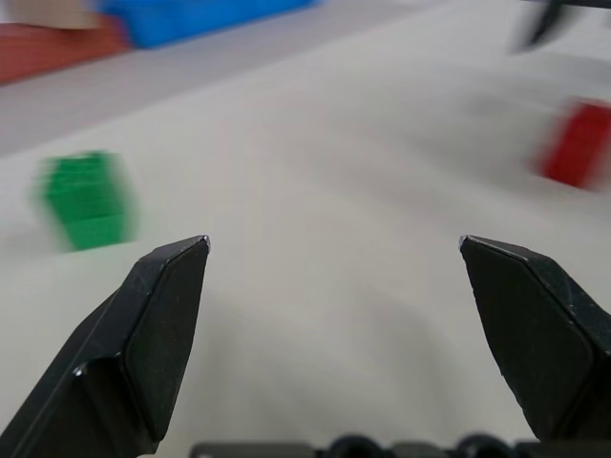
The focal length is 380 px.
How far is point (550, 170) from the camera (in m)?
0.219
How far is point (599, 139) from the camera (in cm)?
19.6
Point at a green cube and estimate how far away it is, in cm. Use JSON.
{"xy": [87, 200], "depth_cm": 17.8}
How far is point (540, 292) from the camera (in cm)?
7.0
